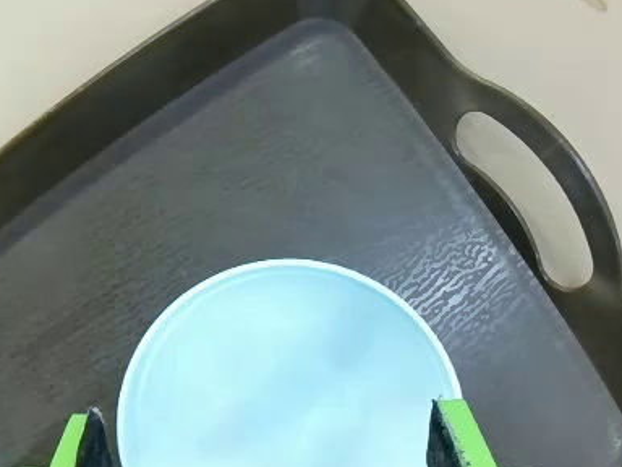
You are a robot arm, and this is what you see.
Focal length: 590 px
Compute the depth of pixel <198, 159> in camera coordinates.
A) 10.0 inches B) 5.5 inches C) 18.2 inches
A
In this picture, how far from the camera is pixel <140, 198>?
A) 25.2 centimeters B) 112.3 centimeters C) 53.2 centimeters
A
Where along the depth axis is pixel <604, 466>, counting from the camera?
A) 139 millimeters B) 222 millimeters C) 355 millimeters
B
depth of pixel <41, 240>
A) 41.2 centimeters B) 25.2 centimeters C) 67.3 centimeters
B
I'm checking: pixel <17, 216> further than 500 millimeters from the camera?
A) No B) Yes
A
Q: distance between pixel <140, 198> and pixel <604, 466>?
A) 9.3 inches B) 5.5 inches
A
